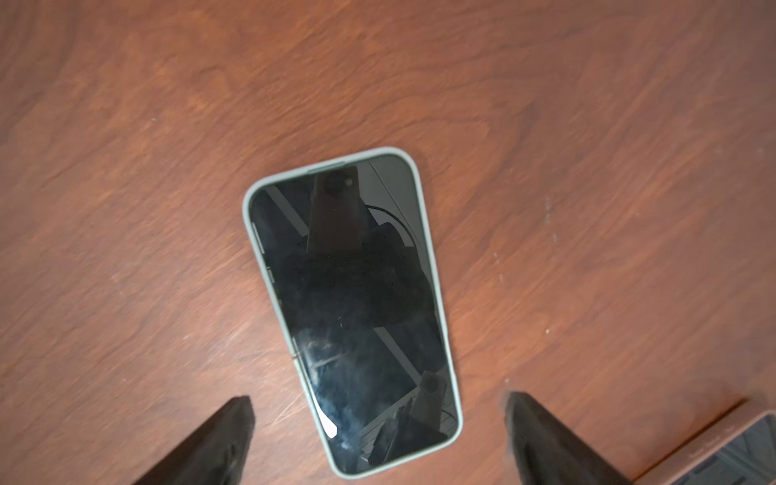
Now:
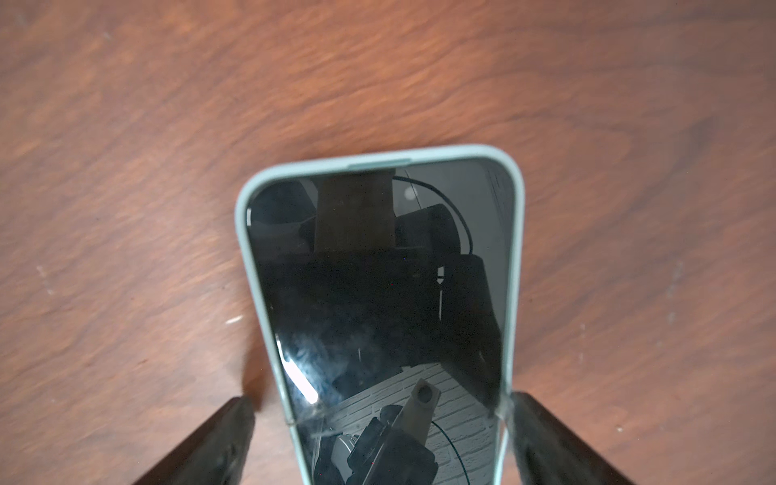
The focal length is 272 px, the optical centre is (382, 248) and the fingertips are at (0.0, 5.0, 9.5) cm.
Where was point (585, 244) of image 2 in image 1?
[479, 195]
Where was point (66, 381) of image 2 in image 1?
[133, 361]
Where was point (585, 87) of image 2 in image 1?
[449, 98]
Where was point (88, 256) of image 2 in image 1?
[147, 262]
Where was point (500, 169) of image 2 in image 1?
[402, 160]
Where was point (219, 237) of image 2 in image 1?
[234, 233]
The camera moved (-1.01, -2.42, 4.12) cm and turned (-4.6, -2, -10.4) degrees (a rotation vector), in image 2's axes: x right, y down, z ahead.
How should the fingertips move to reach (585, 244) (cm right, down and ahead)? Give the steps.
Match in image 1: (479, 195)
Lens distortion: small
Corrected for the turn = (479, 195) rotated by (4.6, 2, 10.4) degrees = (502, 191)
Disparity in x = 502 − 585 = -83 px
Pixels from centre = 502 − 382 = 120 px
Depth = (focal length × move right − pixels from centre × move ahead) ÷ disparity = (272 × (-1.01) − 120 × 4.12) ÷ (-83) = (-274.72 − 494.4) ÷ (-83) = -769.12 ÷ (-83) = 9.3 cm
Right of the camera = (x − centre x) × depth ÷ focal length = (585 − 382) × 9.3 ÷ 272 = 6.9 cm
Down from the camera = (y − centre y) × depth ÷ focal length = (244 − 248) × 9.3 ÷ 272 = -0.1 cm
From the fingertips = (right, down, depth) − fingertips = (6.9, -0.1, 9.3) − (0.0, 5.0, 9.5) = (6.9, -5.1, -0.2) cm
Between the fingers? no
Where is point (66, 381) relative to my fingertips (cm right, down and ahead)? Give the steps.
Match in image 1: (133, 361)
Lens distortion: small
Corrected for the turn = (133, 361) rotated by (4.6, 2, 10.4) degrees = (142, 290)
Disparity in y = 290 − 381 = -91 px
Pixels from centre = 290 − 248 = 42 px
Depth = (focal length × move down − pixels from centre × move ahead) ÷ disparity = (272 × (-2.42) − 42 × 4.12) ÷ (-91) = (-658.24 − 173.04) ÷ (-91) = -831.28 ÷ (-91) = 9.1 cm
Right of the camera ≈ -10.7 cm
Down from the camera ≈ 4.2 cm
From the fingertips = (right, down, depth) − fingertips = (-10.7, 4.2, 9.1) − (0.0, 5.0, 9.5) = (-10.7, -0.8, -0.4) cm
Between the fingers? no
